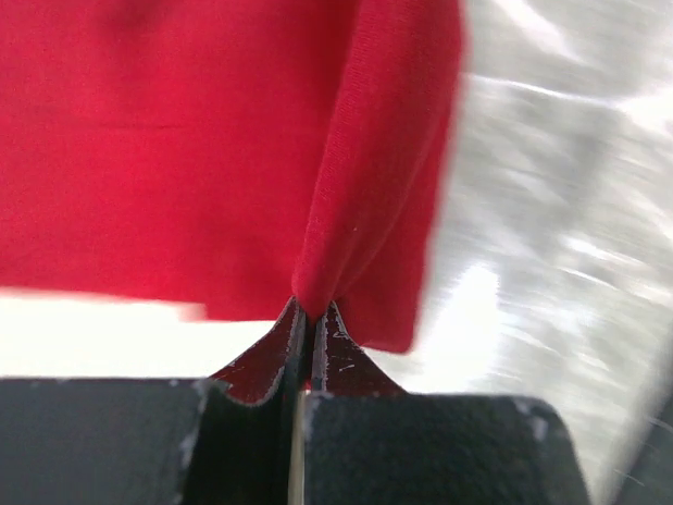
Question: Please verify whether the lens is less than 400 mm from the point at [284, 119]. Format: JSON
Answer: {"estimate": true}

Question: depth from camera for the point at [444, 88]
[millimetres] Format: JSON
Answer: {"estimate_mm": 204}

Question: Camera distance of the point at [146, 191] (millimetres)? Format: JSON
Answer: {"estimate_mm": 235}

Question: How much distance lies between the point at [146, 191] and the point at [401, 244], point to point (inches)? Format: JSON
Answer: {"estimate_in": 5.6}

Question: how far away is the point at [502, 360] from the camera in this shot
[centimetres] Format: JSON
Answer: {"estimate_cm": 22.5}

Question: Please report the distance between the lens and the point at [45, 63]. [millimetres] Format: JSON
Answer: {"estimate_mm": 229}

